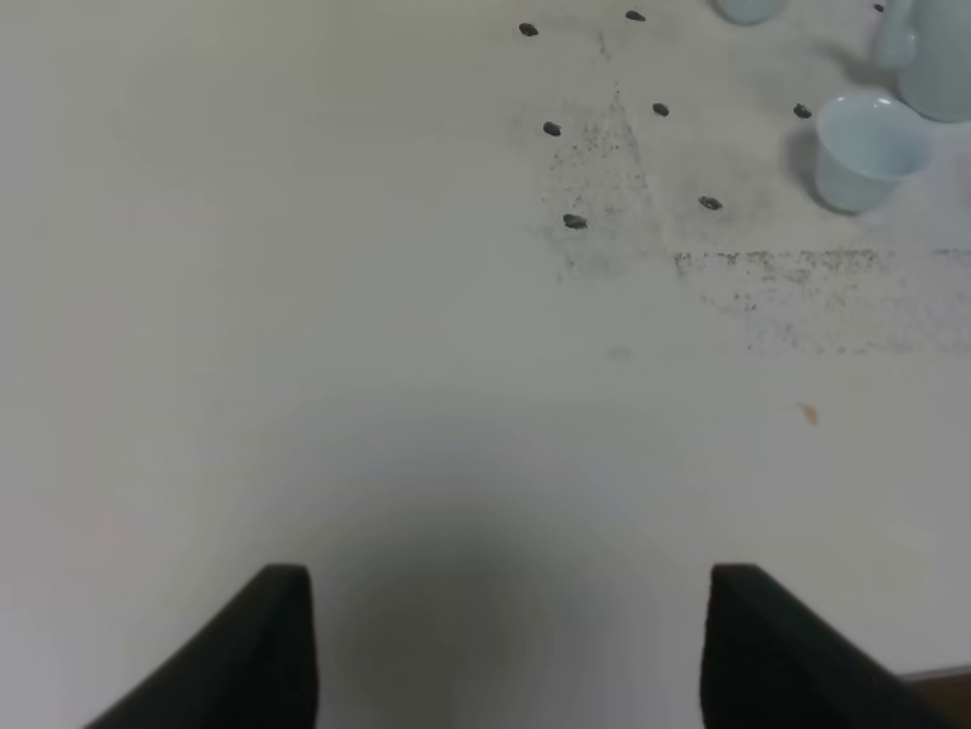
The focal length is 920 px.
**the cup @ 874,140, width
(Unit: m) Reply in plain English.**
Maybe 0.050 m.

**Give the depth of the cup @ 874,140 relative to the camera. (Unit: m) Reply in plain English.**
The camera is 0.440 m from the cup @ 874,140.

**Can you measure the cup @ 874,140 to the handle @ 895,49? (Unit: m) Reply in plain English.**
Approximately 0.073 m.

